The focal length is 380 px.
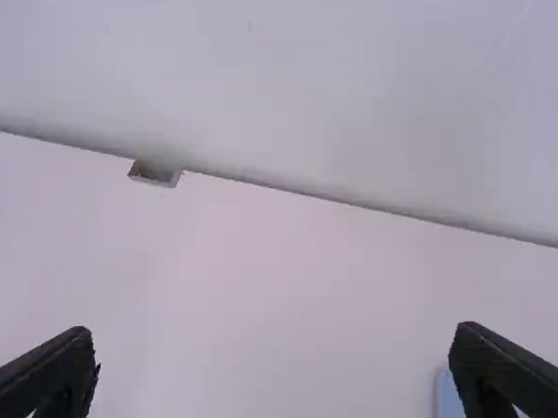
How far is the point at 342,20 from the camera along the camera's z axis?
0.310 meters

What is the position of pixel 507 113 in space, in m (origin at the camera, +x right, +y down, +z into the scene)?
(0.212, -0.089, 0.349)

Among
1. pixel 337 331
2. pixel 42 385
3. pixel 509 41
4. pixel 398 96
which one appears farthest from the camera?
pixel 337 331

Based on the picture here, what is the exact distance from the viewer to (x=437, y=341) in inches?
15.25

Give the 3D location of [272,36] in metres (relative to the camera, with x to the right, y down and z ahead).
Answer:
(-0.006, -0.155, 0.335)

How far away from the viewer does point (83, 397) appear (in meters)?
0.089

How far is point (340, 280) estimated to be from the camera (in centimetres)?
41.8

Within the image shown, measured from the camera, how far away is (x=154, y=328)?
372 millimetres

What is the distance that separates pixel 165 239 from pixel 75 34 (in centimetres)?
23.4

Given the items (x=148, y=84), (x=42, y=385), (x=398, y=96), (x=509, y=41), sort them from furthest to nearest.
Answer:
1. (x=148, y=84)
2. (x=398, y=96)
3. (x=509, y=41)
4. (x=42, y=385)

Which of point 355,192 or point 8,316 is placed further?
point 355,192

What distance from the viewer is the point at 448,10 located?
0.941 feet

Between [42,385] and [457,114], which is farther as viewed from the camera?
[457,114]

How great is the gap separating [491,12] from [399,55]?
2.82 inches

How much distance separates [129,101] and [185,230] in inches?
6.54

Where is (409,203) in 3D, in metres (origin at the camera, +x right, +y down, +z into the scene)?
(0.165, -0.007, 0.480)

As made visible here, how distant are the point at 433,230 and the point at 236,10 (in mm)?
335

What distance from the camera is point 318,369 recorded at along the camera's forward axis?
0.363 metres

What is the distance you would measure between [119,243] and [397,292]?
31.7 cm

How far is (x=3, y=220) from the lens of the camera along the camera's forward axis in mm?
426

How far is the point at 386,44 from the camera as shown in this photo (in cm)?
32.0

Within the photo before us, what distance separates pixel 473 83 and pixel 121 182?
1.325ft

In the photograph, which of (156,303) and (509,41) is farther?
(156,303)
